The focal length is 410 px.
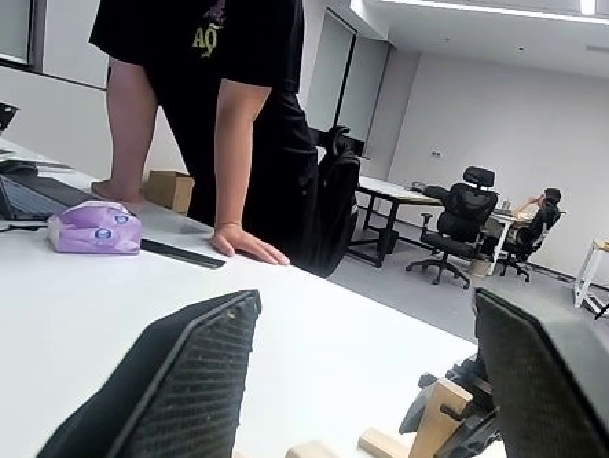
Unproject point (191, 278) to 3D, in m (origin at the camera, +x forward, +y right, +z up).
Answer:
(0.720, -0.187, -0.085)

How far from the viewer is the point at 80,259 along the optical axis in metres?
0.705

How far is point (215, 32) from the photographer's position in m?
0.907

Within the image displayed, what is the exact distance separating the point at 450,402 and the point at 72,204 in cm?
92.6

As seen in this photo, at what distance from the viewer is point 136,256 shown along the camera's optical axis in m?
0.768

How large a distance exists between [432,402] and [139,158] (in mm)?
994

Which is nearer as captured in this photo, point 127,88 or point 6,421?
point 6,421

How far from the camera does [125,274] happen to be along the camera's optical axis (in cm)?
68.5

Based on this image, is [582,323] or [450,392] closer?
[582,323]

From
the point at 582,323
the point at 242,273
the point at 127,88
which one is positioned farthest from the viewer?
the point at 127,88

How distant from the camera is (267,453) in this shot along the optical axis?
364 millimetres

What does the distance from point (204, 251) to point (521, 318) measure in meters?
0.826

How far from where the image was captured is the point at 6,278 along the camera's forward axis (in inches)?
23.30

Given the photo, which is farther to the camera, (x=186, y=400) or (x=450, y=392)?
(x=450, y=392)

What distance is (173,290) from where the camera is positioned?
663 mm

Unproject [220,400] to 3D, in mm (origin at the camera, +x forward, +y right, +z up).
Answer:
(79, -16, -33)

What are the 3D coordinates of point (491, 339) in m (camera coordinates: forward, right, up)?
(0.082, 0.039, -0.023)

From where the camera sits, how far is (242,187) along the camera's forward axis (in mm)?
944

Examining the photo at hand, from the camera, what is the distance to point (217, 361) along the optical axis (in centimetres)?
7.8

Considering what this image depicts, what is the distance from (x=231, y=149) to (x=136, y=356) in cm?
89.3

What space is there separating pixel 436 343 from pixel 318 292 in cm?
23.9

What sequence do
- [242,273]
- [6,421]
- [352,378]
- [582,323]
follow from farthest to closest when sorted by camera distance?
[242,273]
[352,378]
[6,421]
[582,323]

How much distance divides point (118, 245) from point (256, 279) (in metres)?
0.232
